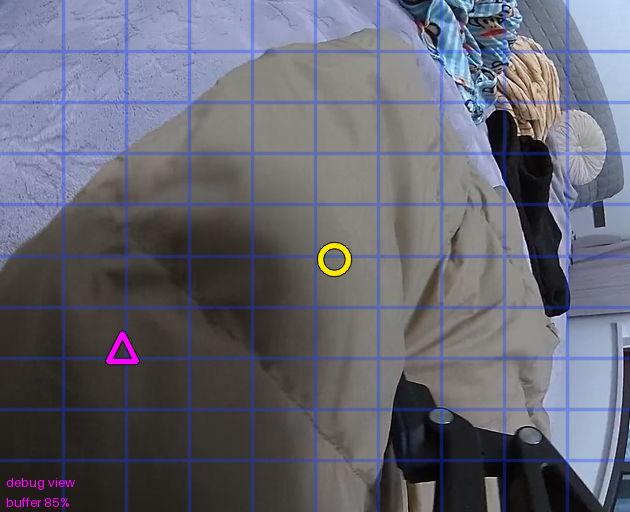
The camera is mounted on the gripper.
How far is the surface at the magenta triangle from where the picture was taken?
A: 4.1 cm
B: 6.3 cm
B: 6.3 cm

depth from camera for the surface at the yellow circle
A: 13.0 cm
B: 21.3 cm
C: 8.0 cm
C: 8.0 cm

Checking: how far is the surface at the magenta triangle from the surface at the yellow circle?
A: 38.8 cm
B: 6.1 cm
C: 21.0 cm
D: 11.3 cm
B: 6.1 cm

